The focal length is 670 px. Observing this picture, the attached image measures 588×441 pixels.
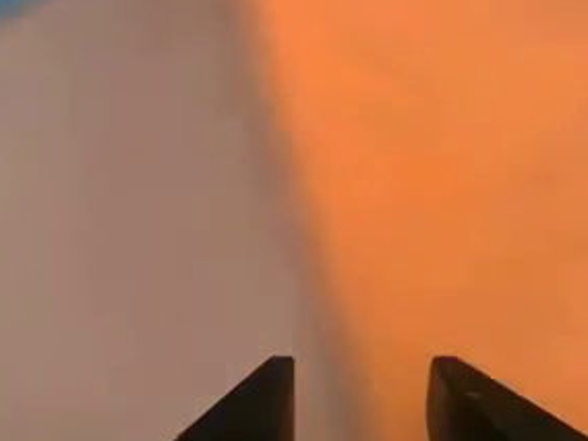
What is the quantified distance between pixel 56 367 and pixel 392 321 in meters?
0.080

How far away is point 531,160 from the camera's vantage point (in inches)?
7.20

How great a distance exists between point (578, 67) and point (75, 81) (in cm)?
14.9

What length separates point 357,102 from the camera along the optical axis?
197mm

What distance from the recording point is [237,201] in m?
0.179

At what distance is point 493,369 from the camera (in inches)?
5.83

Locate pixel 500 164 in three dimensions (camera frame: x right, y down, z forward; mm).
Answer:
(56, -15, 183)

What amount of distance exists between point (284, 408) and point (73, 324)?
0.290ft

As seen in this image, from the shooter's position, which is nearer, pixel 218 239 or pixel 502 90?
pixel 218 239

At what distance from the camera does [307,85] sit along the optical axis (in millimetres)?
201

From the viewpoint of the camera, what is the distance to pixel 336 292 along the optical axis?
16.5 cm

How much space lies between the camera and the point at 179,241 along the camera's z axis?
0.567ft

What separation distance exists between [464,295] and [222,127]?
0.082m

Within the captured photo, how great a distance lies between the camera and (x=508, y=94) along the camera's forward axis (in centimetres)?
19.7

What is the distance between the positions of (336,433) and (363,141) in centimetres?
8.2

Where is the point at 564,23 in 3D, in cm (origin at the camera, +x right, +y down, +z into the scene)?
(8.4, -6.0, 21.2)

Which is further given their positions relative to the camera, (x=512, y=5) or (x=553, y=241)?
(x=512, y=5)

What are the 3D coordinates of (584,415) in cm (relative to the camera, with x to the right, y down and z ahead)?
(6.3, 4.2, 14.1)

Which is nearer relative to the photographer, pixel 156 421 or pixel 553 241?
pixel 156 421

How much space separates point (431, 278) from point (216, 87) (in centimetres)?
8.6

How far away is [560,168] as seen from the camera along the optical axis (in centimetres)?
18.1

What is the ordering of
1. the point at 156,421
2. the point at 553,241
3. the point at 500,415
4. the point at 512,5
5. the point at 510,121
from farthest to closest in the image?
the point at 512,5
the point at 510,121
the point at 553,241
the point at 156,421
the point at 500,415

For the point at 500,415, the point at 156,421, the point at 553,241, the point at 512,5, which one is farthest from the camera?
the point at 512,5
